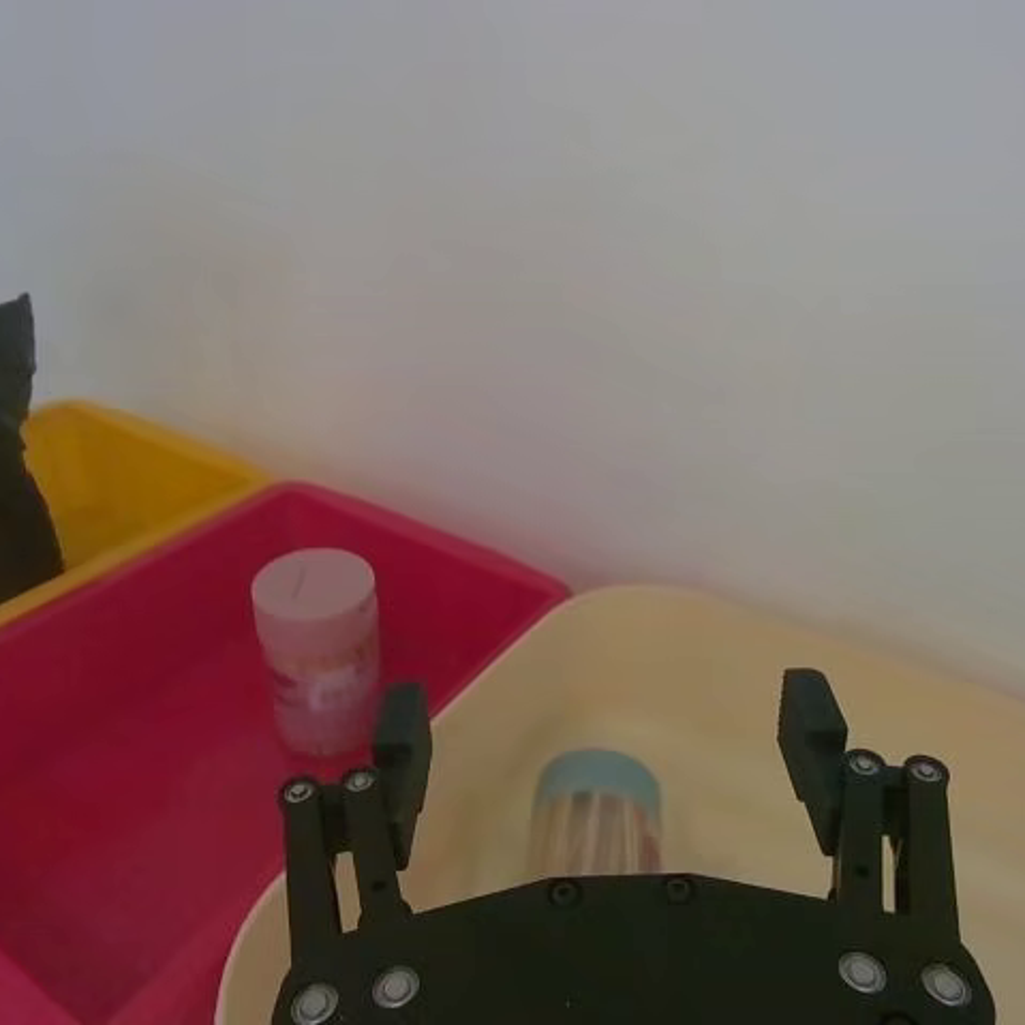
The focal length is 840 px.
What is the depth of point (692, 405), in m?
0.361
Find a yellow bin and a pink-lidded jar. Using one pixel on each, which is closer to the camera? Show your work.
Yellow bin: pixel (125, 480), depth ≈ 49.3 cm
Pink-lidded jar: pixel (315, 606), depth ≈ 32.9 cm
Comparison: 32.9 < 49.3
Closer to the camera: pink-lidded jar
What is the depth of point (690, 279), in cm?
33.4
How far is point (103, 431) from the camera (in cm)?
48.2
